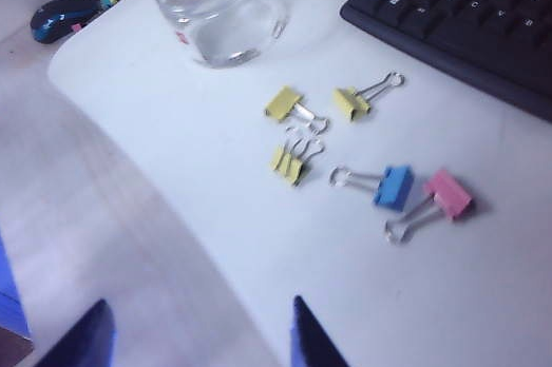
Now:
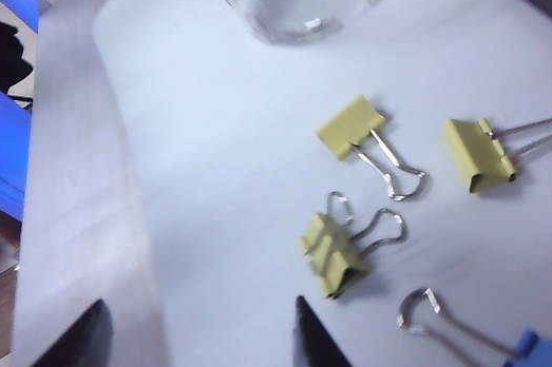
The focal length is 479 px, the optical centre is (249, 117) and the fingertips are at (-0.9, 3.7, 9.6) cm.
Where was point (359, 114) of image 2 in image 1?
[287, 95]
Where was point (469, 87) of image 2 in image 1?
[340, 74]
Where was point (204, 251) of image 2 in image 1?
[206, 187]
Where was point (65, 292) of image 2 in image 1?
[70, 276]
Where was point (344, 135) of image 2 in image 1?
[281, 108]
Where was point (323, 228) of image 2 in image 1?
[283, 153]
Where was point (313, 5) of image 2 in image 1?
[238, 42]
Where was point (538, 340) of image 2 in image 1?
[392, 169]
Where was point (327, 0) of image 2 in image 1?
[246, 38]
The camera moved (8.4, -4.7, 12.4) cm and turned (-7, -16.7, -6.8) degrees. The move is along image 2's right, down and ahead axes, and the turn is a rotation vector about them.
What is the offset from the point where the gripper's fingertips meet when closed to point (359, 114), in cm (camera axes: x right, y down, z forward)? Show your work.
In image 1: (287, 95)
Lens distortion: small
With the camera's turn undone = (287, 95) rotated by (7, 16.7, 6.8) degrees = (443, 46)
Parallax in x = 443 - 359 = 84 px
Pixels from centre = 443 - 249 = 194 px
Depth = (focal length × move right - pixels from centre × move ahead) / parallax = (479 × 8.4 - 194 × 12.4) / 84 = (4023.6 - 2405.6) / 84 = 1618 / 84 = 19.3 cm
Right of the camera = (x - centre x) × depth / focal length = (359 - 249) × 19.3 / 479 = 4.4 cm
Down from the camera = (y - centre y) × depth / focal length = (114 - 117) × 19.3 / 479 = -0.1 cm
From the fingertips = (right, down, depth) - fingertips = (4.4, -0.1, 19.3) - (-0.9, 3.7, 9.6) = (5.3, -3.8, 9.7) cm
Would the fingertips close on that exact spot? no
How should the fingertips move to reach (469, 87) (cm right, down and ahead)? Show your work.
In image 1: (340, 74)
Lens distortion: small
With the camera's turn undone = (340, 74) rotated by (7, 16.7, 6.8) degrees = (510, 27)
Parallax in y = 27 - 87 = -60 px
Pixels from centre = 27 - 117 = -90 px
Depth = (focal length × move down - pixels from centre × move ahead) / parallax = (479 × (-4.7) - (-90) × 12.4) / (-60) = (-2251.3 - (-1116)) / (-60) = -1135.3 / (-60) = 18.9 cm
Right of the camera = (x - centre x) × depth / focal length = (469 - 249) × 18.9 / 479 = 8.7 cm
Down from the camera = (y - centre y) × depth / focal length = (87 - 117) × 18.9 / 479 = -1.2 cm
From the fingertips = (right, down, depth) - fingertips = (8.7, -1.2, 18.9) - (-0.9, 3.7, 9.6) = (9.6, -4.9, 9.3) cm
Would the fingertips close on that exact spot? no
